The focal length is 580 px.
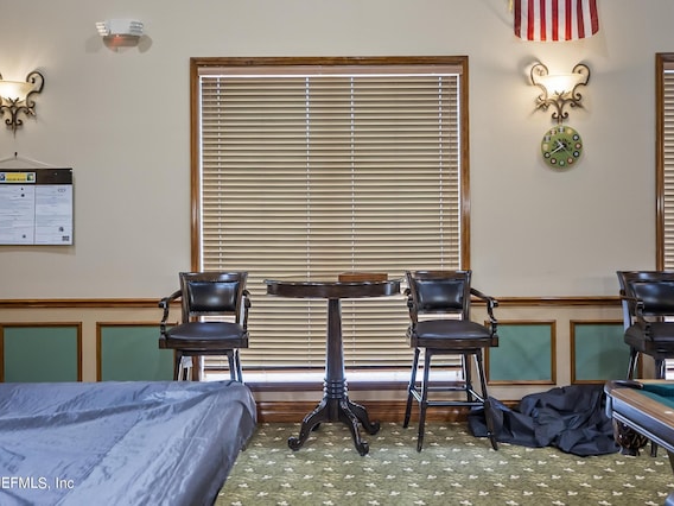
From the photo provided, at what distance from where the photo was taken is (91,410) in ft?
4.57

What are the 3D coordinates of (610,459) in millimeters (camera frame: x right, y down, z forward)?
(1555, 1172, 3360)

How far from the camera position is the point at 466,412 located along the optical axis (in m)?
4.16

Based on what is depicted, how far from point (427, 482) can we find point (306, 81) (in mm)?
2915

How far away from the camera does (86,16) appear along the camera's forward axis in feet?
14.1

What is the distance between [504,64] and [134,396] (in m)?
3.77

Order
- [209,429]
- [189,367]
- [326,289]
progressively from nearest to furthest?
[209,429] → [326,289] → [189,367]

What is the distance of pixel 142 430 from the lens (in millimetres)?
1263

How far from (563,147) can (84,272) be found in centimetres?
362

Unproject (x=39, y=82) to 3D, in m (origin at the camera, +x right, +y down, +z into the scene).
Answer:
(-2.19, -1.26, 4.25)

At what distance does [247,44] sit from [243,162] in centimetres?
86

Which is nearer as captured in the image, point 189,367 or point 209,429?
point 209,429

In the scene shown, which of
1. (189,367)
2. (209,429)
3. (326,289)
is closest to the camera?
(209,429)

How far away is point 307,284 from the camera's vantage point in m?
3.39

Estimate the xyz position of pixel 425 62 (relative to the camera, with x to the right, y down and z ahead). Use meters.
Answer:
(0.65, -1.41, 4.32)

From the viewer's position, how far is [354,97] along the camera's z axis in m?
4.41

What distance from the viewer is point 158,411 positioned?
139cm

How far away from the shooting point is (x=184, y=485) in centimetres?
97

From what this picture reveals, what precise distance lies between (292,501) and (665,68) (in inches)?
158

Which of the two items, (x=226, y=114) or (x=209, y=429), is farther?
(x=226, y=114)

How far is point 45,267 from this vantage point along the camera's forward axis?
13.9ft

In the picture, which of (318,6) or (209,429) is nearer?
(209,429)

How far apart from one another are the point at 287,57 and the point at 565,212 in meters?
2.34
